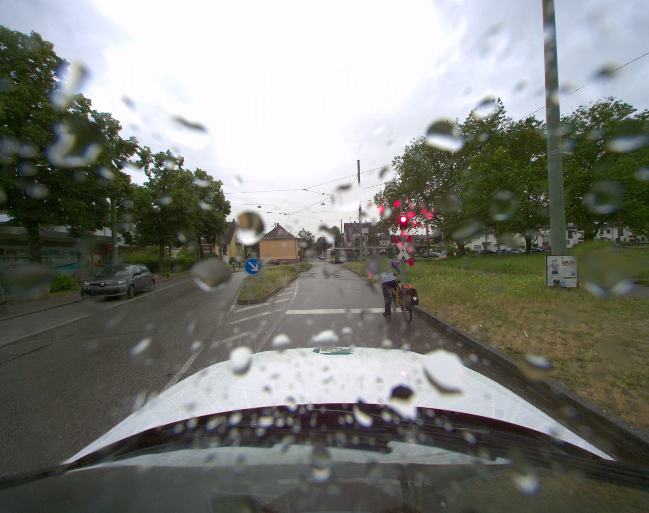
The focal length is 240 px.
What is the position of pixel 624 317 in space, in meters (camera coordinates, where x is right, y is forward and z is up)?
(5.77, 4.59, -1.15)

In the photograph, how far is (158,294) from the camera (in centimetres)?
1221

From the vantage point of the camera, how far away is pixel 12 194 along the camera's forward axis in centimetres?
1220

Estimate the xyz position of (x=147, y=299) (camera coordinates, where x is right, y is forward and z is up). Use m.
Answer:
(-7.83, 11.07, -1.88)

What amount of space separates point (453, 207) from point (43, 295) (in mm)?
33209

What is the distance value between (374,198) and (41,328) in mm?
10872

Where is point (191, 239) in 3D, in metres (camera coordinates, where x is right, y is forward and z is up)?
(-15.32, 28.56, 1.98)

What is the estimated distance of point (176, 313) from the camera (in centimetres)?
755

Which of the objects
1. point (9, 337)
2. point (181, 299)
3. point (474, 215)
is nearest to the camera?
point (9, 337)

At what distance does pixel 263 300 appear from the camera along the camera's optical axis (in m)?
8.66

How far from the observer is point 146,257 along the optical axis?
29.7 meters

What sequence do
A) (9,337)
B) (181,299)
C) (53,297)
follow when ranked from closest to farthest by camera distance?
(9,337), (181,299), (53,297)

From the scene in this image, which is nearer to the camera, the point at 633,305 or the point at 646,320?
the point at 646,320

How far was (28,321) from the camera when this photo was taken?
289 inches

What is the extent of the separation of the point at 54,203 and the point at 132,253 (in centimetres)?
2082

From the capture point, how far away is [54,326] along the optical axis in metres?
6.75

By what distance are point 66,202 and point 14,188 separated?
1881 millimetres

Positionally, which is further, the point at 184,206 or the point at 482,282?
the point at 184,206

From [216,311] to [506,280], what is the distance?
9.54 metres

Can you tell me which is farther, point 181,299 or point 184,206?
point 184,206

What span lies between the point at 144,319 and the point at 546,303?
1053cm

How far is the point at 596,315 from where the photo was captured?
4.80 meters

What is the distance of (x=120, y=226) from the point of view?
68.1 feet
